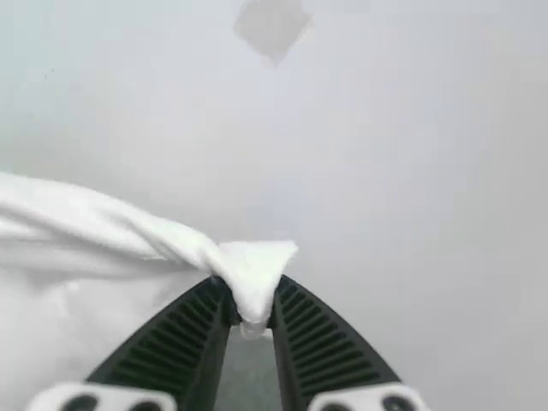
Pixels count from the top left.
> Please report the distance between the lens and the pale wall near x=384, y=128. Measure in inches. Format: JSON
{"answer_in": 17.1}
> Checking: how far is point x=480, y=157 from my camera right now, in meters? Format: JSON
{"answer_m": 0.438}
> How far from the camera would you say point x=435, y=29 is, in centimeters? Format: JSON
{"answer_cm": 41.6}
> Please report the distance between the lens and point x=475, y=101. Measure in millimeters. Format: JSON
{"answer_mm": 427}
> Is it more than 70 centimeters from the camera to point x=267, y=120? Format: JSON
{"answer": false}
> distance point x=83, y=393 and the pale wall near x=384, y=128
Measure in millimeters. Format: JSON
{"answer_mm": 414}
